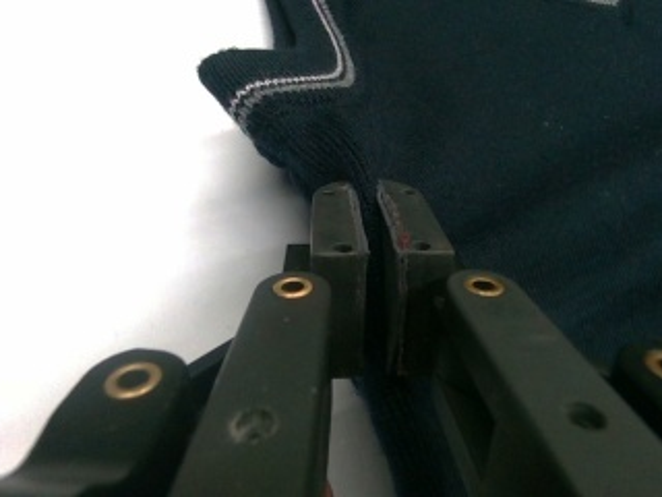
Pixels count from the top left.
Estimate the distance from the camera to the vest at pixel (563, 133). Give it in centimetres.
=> 19.9 centimeters
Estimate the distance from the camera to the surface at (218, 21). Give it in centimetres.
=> 21.1 centimeters
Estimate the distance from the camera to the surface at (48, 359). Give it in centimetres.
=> 13.6 centimeters
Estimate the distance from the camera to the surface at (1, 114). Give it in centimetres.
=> 17.0 centimeters
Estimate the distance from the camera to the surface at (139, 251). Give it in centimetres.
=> 15.5 centimeters
